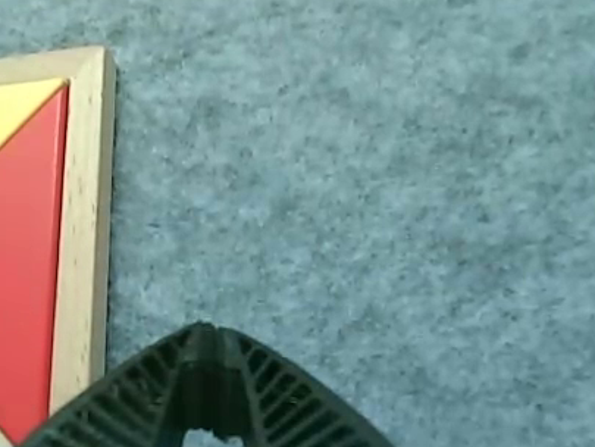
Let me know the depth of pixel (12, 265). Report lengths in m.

I'd say 0.159 metres.

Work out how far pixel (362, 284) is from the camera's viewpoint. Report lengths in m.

That's 0.156 metres.

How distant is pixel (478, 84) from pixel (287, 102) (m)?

Around 0.048 metres.

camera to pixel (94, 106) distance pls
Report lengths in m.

It's roughly 0.170 metres from the lens.

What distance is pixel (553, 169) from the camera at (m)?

It's about 0.158 metres away.

